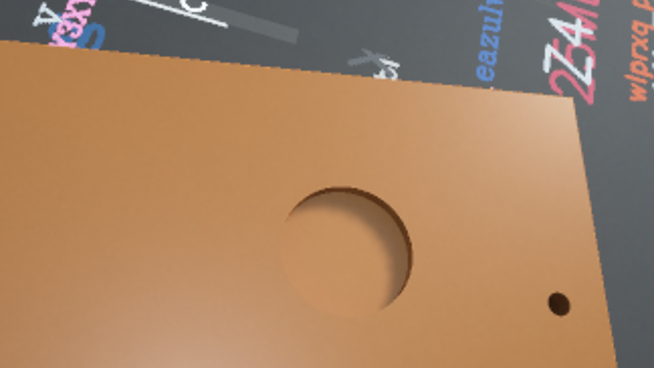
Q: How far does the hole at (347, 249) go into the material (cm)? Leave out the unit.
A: 0.4
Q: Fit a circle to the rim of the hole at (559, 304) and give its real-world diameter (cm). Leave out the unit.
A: 0.6
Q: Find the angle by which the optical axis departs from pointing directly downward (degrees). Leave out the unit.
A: 26
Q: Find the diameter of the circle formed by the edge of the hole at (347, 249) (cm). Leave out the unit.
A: 3.1
